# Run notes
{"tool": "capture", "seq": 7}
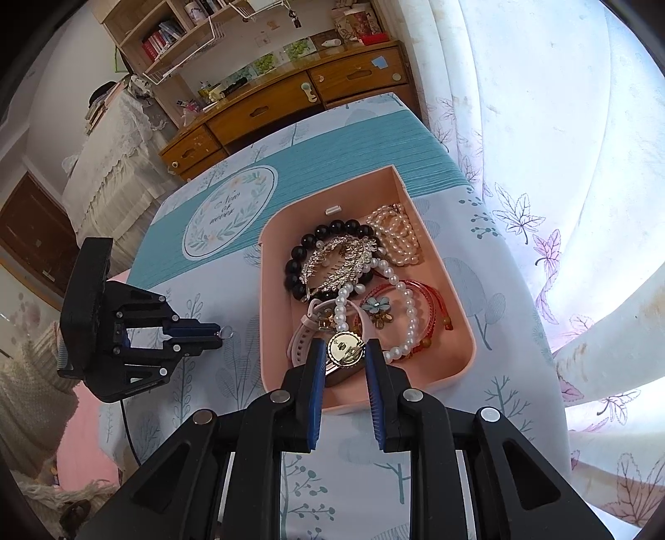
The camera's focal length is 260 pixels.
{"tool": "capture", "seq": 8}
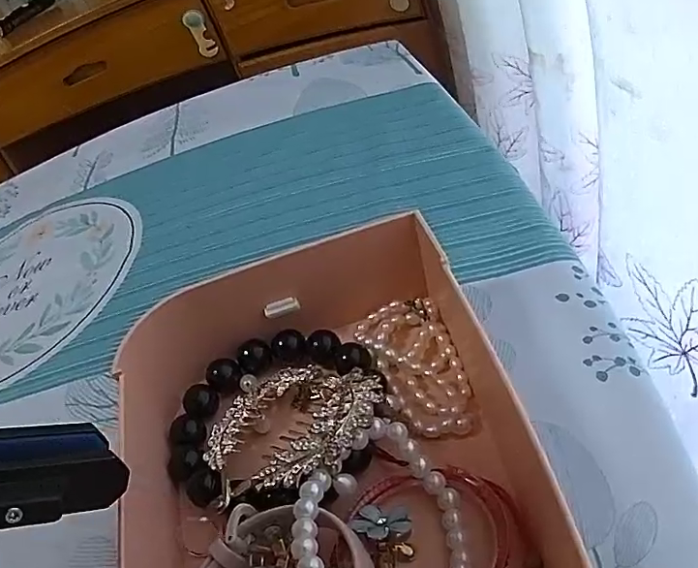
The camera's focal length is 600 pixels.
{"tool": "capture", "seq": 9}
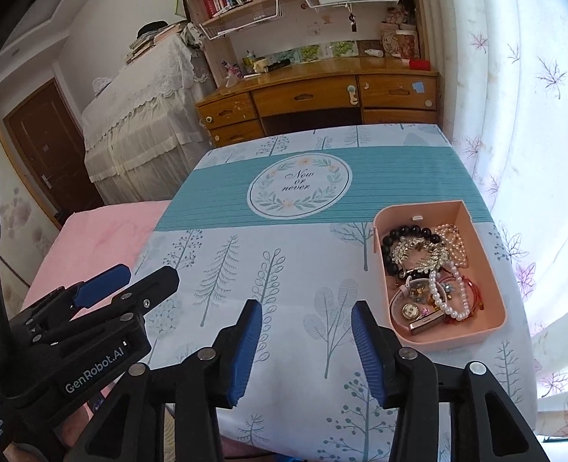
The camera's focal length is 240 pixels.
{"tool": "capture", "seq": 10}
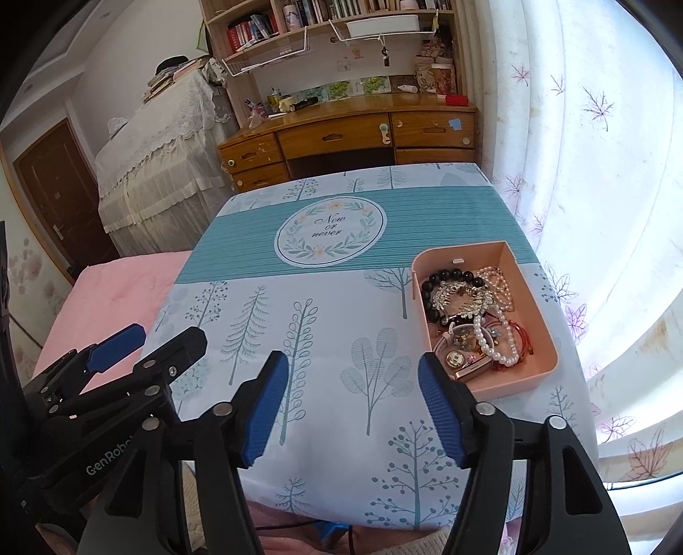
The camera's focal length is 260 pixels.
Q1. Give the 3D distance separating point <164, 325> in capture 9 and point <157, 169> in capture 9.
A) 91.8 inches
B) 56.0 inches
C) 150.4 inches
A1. B

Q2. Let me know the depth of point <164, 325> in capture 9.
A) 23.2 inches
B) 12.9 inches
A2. B

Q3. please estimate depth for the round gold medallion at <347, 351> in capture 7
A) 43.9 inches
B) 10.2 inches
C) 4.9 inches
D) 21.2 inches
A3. C

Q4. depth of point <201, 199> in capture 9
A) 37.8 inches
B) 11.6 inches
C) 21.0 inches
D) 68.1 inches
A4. C

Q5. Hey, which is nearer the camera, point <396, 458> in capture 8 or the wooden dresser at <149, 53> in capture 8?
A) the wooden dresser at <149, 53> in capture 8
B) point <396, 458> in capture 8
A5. B

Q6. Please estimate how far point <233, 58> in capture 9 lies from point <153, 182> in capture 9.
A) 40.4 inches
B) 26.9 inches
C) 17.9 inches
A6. A

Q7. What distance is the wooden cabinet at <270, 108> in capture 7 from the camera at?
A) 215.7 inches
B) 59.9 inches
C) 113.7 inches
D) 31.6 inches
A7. D

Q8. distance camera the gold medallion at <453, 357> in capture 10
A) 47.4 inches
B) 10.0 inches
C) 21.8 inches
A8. B

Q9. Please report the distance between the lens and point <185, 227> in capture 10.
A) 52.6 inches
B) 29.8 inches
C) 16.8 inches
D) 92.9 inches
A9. A

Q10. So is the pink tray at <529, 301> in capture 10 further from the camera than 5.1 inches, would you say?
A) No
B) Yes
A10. B

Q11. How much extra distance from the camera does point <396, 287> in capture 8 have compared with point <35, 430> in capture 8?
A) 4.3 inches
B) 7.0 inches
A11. A

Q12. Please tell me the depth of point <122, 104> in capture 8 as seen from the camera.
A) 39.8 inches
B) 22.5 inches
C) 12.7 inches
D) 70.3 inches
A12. A

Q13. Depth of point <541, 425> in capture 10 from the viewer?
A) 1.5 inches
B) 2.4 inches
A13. B

